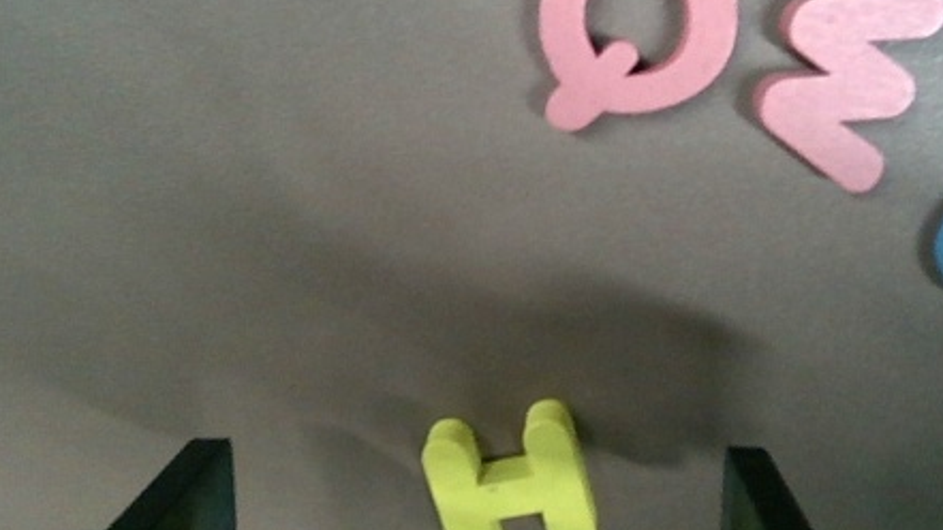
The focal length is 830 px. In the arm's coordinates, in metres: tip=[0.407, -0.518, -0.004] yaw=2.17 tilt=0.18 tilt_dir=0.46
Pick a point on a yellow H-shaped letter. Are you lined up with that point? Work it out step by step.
Yellow H-shaped letter: at (475, 494)
Spot straight below the gripper: (480, 486)
Offset right in the image ~ 0.000 m
Offset up in the image ~ 0.000 m
Image right, in the arm's axes = (cos(yaw), sin(yaw)) = (cos(2.17), sin(2.17)) = (-0.564, 0.826)
Image up, in the arm's axes = (-sin(yaw), cos(yaw)) = (-0.826, -0.564)
Move = offset right * image right + offset up * image up = 0.000 * (-0.564, 0.826) + 0.000 * (-0.826, -0.564) = (0.000, 0.000) m
New position = tip + move = (0.407, -0.518) + (0.000, 0.000) = (0.407, -0.518) m
Length of the move = sqrt(0.000**2 + 0.000**2) = 0.000 m
Lined up (within 0.02 m)? 0.000 < 0.02, so yes
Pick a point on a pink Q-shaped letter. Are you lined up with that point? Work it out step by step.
Pink Q-shaped letter: at (599, 84)
Spot straight below the gripper: (480, 486)
Offset right in the image ~ 0.023 m
Offset up in the image ~ 0.081 m
Image right, in the arm's axes = (cos(yaw), sin(yaw)) = (cos(2.17), sin(2.17)) = (-0.564, 0.826)
Image up, in the arm's axes = (-sin(yaw), cos(yaw)) = (-0.826, -0.564)
Move = offset right * image right + offset up * image up = 0.023 * (-0.564, 0.826) + 0.081 * (-0.826, -0.564) = (-0.080, -0.027) m
New position = tip + move = (0.407, -0.518) + (-0.080, -0.027) = (0.327, -0.545) m
Length of the move = sqrt((-0.080)**2 + (-0.027)**2) = 0.084 m
Lined up (within 0.02 m)? 0.084 >= 0.02, so no
